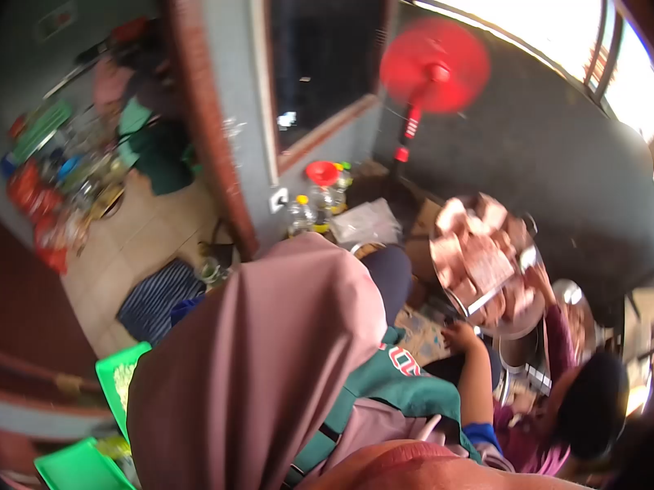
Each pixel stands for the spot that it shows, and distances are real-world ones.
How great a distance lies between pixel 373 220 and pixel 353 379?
99.7cm

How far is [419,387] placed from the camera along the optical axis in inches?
9.55

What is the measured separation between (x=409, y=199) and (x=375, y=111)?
0.486m

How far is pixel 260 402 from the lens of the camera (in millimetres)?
108

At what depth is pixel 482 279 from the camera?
2.299ft

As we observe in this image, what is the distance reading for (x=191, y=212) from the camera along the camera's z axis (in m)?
1.073

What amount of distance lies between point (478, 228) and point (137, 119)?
1.616 m

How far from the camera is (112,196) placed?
3.298 ft

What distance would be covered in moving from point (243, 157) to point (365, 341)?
1.937 feet

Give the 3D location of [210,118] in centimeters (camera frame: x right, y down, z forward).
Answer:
(-23.6, -26.3, 43.4)

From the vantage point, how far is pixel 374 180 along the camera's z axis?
114.6 cm

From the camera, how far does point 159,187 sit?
3.510 feet

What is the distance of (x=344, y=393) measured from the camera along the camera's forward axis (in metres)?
0.190

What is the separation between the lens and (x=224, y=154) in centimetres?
53.5

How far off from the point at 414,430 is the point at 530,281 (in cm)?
85.0

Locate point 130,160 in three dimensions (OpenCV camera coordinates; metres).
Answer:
(-1.049, -0.461, 0.996)

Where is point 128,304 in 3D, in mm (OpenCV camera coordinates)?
(-832, 257, 802)
